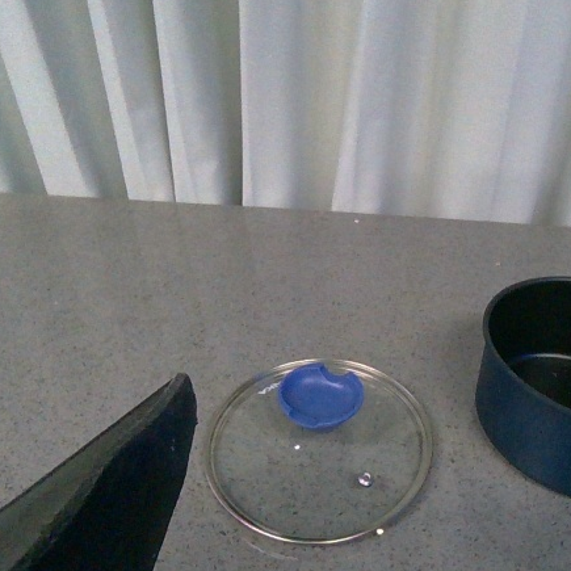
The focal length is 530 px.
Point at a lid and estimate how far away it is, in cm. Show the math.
Position in the image: (319, 449)
Edge pixels: (205, 452), (432, 452)
Span in pixels = 432 - 205 = 227 px
Real span ≈ 16.6 cm
Distance = focal length · real span / span in pixels = 530 · 16.6 / 227 = 38.8 cm
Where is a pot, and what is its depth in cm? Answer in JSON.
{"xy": [567, 340], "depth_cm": 46.9}
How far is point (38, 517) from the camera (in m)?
0.064
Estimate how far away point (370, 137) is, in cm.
68.0
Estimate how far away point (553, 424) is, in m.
0.327
